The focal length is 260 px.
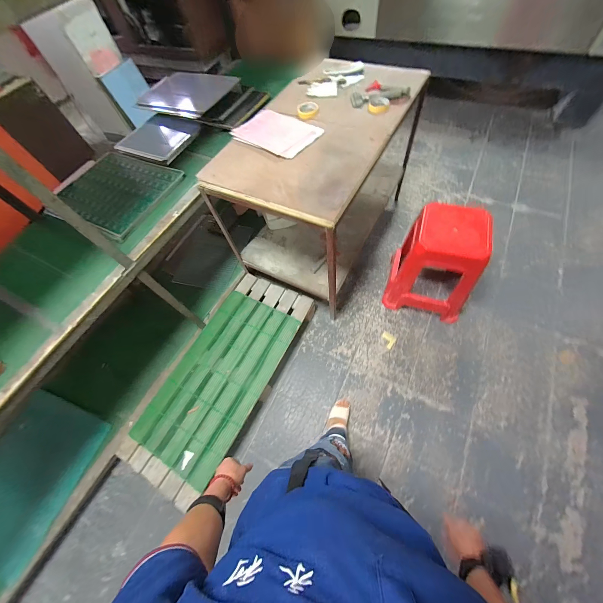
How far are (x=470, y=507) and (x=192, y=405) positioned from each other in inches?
51.54

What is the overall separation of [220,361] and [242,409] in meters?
0.268

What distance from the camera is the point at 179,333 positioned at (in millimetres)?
1489

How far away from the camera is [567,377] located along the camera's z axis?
1237 mm

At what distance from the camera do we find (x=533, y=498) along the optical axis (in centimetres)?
106.3

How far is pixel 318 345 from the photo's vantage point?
1.476 meters

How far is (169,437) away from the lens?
1.207 metres

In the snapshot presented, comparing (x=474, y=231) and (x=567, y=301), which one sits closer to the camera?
(x=474, y=231)

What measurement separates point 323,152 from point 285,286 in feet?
2.449

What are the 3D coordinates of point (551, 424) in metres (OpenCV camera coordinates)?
(1.154, 0.570, 1.179)

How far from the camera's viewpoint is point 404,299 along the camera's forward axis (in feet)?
4.681

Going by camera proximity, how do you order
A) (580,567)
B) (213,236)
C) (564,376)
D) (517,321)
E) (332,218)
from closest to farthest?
(332,218)
(580,567)
(564,376)
(517,321)
(213,236)

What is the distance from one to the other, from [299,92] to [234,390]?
1.537 meters

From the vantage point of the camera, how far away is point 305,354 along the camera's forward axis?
1456mm

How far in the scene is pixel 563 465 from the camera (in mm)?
1081

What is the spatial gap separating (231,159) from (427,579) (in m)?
1.249

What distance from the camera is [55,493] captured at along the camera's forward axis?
114.7cm

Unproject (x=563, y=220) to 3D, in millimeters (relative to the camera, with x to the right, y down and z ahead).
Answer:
(1819, -566, 1775)

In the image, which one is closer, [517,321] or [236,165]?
[236,165]

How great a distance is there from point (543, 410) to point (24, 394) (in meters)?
2.052

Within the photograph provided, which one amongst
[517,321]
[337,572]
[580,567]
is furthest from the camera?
[517,321]

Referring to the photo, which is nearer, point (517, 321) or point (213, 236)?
point (517, 321)

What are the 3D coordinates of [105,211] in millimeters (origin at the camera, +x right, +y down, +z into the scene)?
(-815, -374, 1061)
